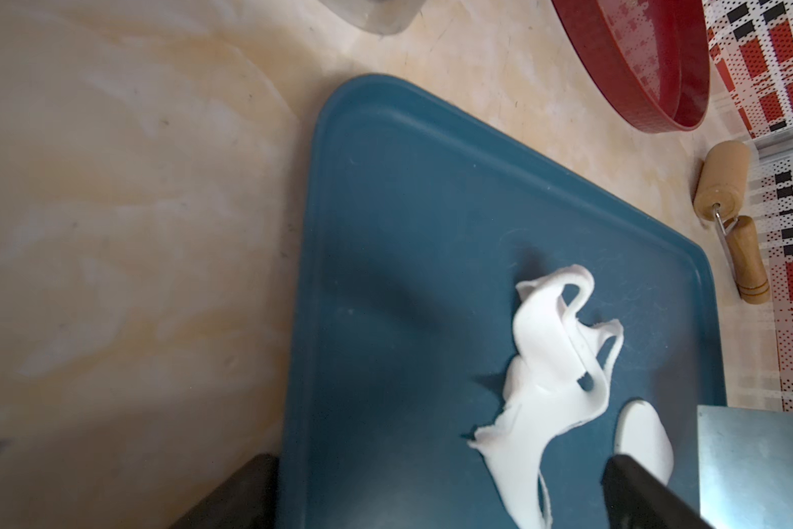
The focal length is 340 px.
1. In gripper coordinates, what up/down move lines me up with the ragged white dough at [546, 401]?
2.9 centimetres down
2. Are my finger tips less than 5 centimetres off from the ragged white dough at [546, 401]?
no
